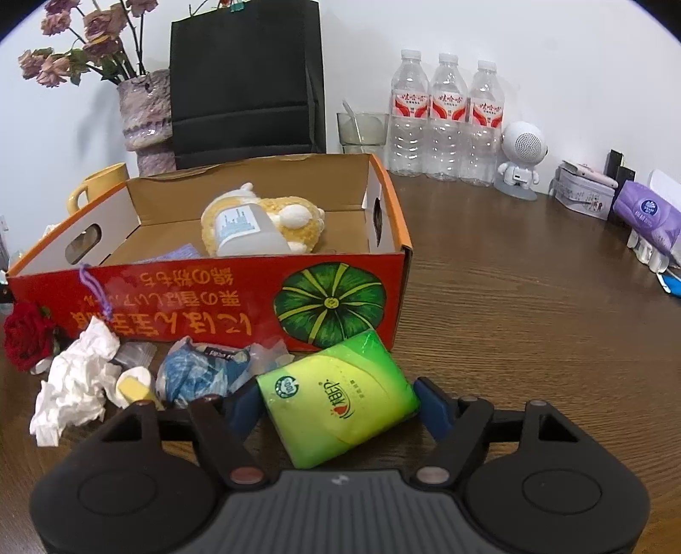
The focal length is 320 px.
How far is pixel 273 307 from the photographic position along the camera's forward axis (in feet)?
0.552

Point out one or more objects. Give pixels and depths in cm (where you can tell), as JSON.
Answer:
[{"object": "blue crinkled wrapper", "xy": [200, 370], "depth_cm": 15.5}, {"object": "green rectangular tissue pack", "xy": [338, 394], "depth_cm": 12.5}, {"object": "red rose", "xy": [25, 337]}, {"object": "crumpled white tissue", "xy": [75, 379], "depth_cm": 13.1}, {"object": "white plastic bottle", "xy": [244, 232], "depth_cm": 17.5}]

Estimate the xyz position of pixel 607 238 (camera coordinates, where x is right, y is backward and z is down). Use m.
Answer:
(0.415, -0.357, -0.107)

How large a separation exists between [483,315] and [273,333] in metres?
0.151

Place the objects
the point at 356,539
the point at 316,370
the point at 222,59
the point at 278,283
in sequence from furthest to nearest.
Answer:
1. the point at 222,59
2. the point at 278,283
3. the point at 316,370
4. the point at 356,539

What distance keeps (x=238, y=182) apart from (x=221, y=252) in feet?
0.697

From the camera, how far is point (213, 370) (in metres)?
0.156

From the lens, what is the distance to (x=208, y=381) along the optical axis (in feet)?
0.501

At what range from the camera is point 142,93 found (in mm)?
383

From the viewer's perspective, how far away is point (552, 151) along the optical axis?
1.467 ft

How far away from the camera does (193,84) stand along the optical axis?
1.251 ft

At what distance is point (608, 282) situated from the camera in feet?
0.855

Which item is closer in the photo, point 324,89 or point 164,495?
point 164,495

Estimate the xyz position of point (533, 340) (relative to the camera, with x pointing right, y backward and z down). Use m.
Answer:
(0.139, -0.198, 0.024)

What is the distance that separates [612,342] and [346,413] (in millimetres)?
235

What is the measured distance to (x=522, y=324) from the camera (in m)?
0.212

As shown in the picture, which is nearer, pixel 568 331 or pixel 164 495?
pixel 164 495

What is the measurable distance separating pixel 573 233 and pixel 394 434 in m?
0.407
